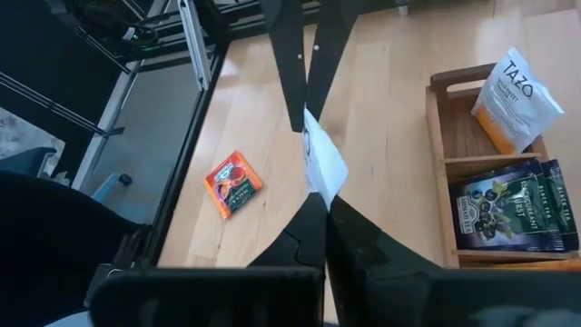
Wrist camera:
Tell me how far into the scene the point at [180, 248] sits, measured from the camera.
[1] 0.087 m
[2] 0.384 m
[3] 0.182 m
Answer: [2]
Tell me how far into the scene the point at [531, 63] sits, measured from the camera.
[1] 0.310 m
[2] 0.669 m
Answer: [1]
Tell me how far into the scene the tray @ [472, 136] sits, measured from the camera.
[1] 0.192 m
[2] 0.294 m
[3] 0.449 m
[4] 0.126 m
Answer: [2]
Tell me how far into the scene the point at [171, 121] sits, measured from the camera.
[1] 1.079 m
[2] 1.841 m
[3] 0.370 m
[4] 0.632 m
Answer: [2]
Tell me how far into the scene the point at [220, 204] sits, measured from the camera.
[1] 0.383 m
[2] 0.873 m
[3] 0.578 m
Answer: [1]
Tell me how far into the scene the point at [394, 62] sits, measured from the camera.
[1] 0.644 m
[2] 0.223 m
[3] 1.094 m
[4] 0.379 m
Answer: [4]
